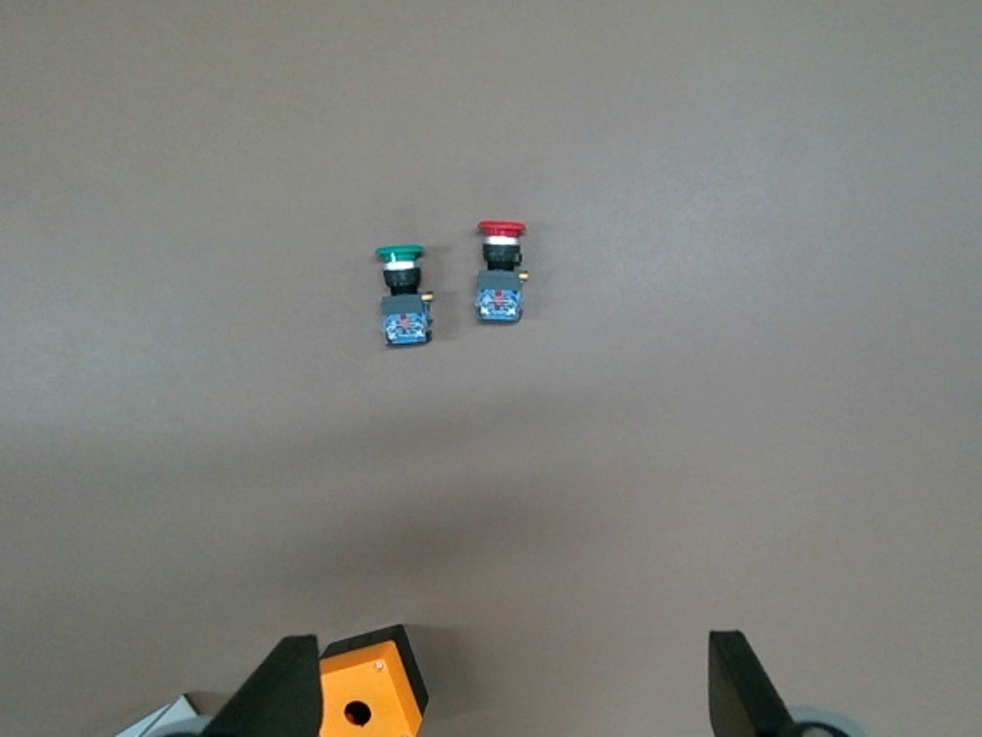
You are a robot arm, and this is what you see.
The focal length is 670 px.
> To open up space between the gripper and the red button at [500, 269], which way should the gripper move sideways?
right
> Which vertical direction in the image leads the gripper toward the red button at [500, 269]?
up
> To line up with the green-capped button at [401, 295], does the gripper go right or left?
left
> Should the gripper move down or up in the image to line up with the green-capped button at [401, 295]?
up
